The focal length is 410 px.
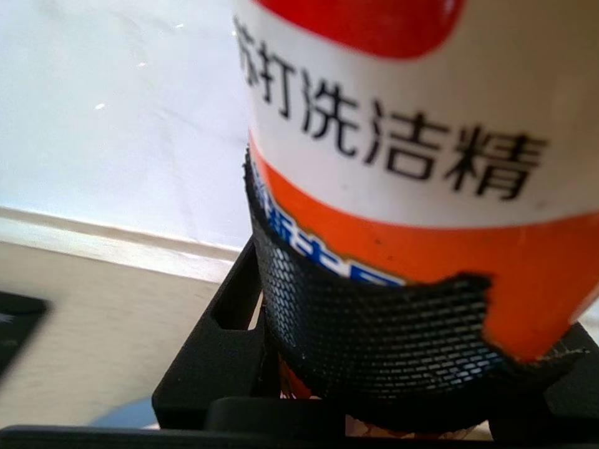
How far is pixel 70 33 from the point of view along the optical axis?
274mm

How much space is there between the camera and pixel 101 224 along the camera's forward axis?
1.366 ft

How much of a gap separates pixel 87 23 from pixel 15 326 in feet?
0.902

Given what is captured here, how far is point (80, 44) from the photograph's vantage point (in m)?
0.278

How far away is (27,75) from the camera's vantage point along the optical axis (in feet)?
1.004

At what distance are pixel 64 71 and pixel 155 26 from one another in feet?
0.280

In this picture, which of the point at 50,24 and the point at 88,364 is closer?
the point at 50,24

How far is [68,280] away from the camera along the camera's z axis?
42.1 centimetres

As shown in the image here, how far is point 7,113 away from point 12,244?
169 millimetres

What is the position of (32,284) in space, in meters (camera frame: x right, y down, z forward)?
(-0.256, 0.058, 0.416)

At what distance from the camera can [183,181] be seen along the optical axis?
35.2 cm

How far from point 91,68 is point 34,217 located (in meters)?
0.204

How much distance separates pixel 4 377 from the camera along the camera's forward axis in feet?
1.160

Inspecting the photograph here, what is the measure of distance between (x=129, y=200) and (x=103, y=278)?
0.095 metres

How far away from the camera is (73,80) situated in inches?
11.85

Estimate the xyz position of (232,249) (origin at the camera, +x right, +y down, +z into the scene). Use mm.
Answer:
(-64, 24, 403)

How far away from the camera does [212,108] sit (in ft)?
0.958

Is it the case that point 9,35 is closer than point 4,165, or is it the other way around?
point 9,35

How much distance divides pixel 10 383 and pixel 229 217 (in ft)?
0.724

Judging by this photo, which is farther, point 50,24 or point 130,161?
point 130,161

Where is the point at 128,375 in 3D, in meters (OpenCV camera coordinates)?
(-0.144, 0.129, 0.358)
